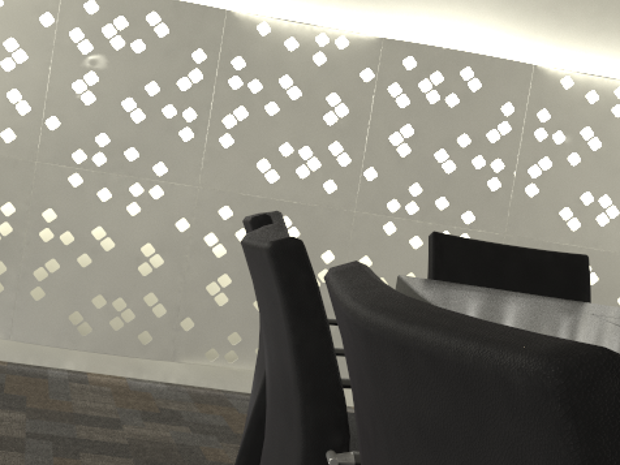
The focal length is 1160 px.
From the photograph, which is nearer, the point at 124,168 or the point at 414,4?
the point at 124,168

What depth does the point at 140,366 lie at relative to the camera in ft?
14.3

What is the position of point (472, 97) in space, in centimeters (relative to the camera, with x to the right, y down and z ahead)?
(60, -51, 441)

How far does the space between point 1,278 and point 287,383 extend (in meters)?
3.02

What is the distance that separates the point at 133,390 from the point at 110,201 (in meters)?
0.69

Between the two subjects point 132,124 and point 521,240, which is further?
point 521,240

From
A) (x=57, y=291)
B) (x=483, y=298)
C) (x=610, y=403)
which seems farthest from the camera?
(x=57, y=291)

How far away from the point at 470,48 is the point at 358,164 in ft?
2.20

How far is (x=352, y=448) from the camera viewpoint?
2.00 meters

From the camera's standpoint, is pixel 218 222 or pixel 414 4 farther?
pixel 414 4

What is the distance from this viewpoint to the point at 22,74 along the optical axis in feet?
13.2

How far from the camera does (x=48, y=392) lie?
381 centimetres

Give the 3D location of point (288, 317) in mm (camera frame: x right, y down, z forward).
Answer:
(-23, 87, 1192)

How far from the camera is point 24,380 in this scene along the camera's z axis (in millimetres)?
3934

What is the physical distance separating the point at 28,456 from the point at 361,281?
93.1 inches

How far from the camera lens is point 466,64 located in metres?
4.39

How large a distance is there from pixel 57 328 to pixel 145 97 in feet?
2.94

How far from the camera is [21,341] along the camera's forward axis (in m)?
4.09

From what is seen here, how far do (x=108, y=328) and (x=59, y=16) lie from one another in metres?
1.14

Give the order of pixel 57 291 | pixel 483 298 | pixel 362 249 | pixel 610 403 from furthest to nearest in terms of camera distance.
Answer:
pixel 362 249 → pixel 57 291 → pixel 483 298 → pixel 610 403

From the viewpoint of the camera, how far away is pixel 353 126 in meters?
4.33

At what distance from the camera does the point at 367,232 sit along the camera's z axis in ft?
14.4

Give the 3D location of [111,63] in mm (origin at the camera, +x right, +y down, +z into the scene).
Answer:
(-711, -607, 4094)
